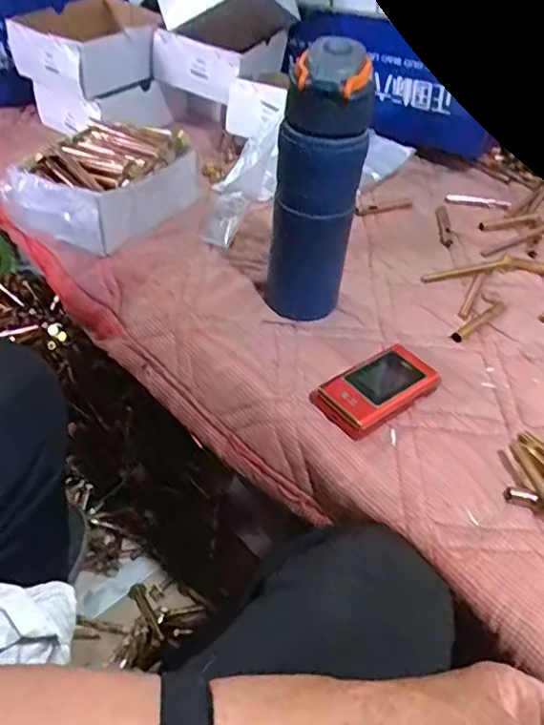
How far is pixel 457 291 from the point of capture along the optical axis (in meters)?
0.642

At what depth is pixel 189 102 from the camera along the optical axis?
914 mm

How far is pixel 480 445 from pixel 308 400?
0.478ft

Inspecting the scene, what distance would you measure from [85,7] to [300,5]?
0.333 m

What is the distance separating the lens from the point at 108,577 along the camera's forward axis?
2.819 feet

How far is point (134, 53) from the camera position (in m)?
0.852

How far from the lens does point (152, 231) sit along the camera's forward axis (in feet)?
2.231

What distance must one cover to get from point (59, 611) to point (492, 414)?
0.370 meters

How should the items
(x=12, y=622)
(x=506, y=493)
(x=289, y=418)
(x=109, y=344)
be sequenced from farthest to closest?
(x=109, y=344) → (x=289, y=418) → (x=506, y=493) → (x=12, y=622)

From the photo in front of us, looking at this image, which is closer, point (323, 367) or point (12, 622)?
point (12, 622)

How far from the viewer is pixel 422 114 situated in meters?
0.885

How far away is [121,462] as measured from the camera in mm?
941

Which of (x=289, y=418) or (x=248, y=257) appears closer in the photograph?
(x=289, y=418)

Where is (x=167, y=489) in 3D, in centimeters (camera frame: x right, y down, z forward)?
(-17.2, 20.9, 95.3)

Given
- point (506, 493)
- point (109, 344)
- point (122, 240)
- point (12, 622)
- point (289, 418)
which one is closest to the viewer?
point (12, 622)

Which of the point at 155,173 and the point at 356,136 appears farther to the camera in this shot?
the point at 155,173

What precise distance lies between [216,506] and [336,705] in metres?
0.688

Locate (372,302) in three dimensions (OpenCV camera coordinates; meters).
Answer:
(0.107, -0.063, 0.618)

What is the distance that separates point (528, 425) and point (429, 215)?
1.229 ft

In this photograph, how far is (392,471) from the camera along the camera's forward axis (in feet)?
1.461

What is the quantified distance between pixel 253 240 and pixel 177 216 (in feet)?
0.358

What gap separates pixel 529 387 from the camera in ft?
1.750

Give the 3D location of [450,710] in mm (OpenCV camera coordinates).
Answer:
(90, 174, 291)
